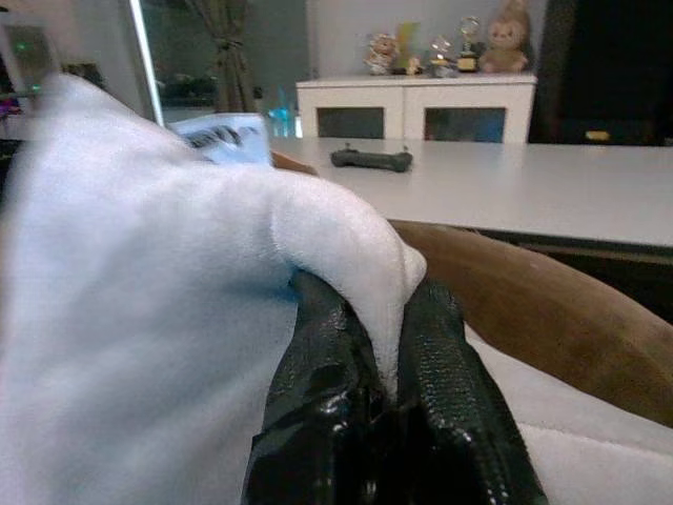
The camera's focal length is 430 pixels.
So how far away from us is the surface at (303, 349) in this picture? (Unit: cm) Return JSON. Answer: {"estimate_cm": 6.6}
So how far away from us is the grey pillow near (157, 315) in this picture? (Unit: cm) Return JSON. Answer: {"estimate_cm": 10.2}
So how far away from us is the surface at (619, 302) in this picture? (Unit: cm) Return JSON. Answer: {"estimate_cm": 50.5}
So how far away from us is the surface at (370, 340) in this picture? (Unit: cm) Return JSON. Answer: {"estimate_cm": 7.1}
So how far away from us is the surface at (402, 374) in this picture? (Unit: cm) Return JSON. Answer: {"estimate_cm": 6.5}
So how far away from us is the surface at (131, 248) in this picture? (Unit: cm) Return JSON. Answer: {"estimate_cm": 10.4}
